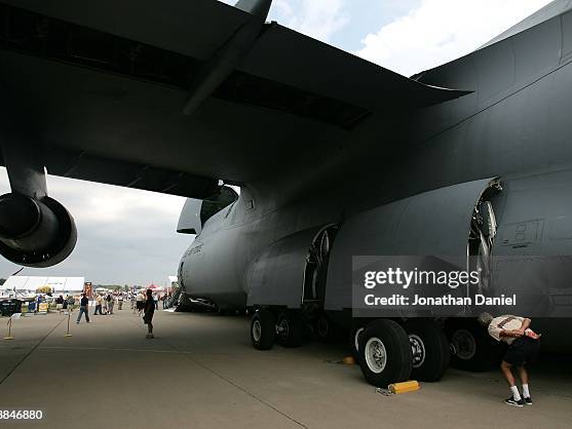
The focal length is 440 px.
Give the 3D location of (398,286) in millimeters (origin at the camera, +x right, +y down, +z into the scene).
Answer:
(1752, 1122, 6724)

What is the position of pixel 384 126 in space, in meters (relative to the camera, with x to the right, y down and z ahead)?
(2.00, -1.78, 8.81)

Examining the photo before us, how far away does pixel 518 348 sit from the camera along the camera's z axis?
541 cm

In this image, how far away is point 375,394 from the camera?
615cm

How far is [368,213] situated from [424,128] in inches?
76.6

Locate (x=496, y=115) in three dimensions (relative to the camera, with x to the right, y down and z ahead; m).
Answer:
(3.42, -1.61, 7.01)

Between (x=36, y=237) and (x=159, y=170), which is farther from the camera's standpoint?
(x=159, y=170)

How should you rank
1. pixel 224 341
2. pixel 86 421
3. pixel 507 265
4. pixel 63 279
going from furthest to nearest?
pixel 63 279
pixel 224 341
pixel 507 265
pixel 86 421

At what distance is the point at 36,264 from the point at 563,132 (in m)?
10.6

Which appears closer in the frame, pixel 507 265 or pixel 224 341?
pixel 507 265

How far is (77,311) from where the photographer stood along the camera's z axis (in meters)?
39.1

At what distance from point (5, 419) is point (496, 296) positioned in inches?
251

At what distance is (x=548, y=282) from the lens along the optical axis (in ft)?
18.7

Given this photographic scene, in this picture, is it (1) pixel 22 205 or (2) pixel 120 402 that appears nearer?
(2) pixel 120 402

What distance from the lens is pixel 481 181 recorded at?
21.6 ft

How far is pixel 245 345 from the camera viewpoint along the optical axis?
11.8 m

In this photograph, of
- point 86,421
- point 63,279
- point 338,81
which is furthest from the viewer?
point 63,279

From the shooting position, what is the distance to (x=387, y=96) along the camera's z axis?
26.0ft

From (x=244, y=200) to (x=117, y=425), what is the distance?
10.4m

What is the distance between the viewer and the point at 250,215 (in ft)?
47.6

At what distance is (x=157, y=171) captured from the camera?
43.7 feet

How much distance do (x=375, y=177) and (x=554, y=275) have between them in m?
4.19

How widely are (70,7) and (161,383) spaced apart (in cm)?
565
